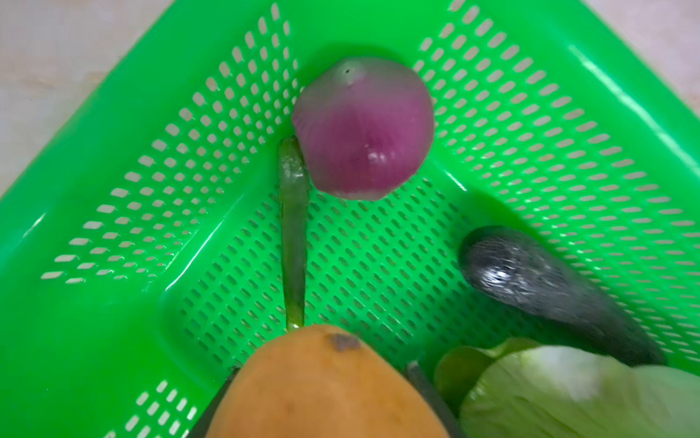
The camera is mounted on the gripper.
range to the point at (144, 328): 0.16 metres.
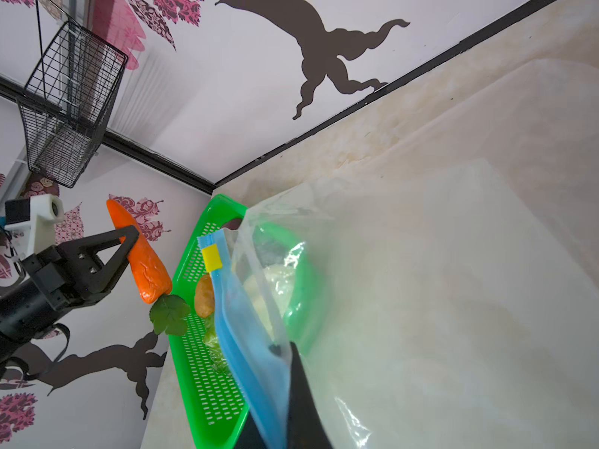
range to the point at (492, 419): 0.21 metres.
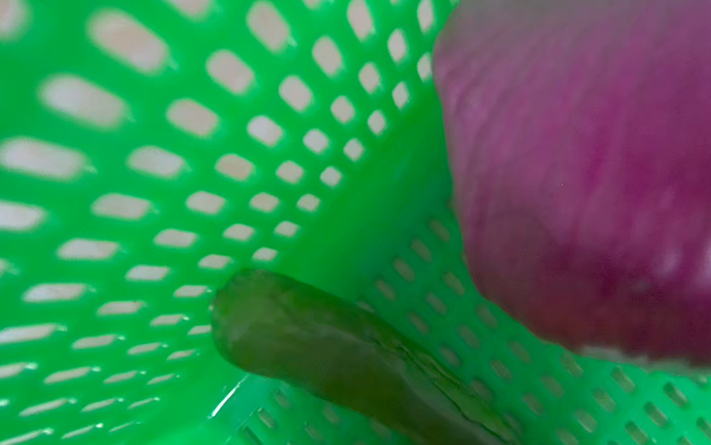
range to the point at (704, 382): 0.09 metres.
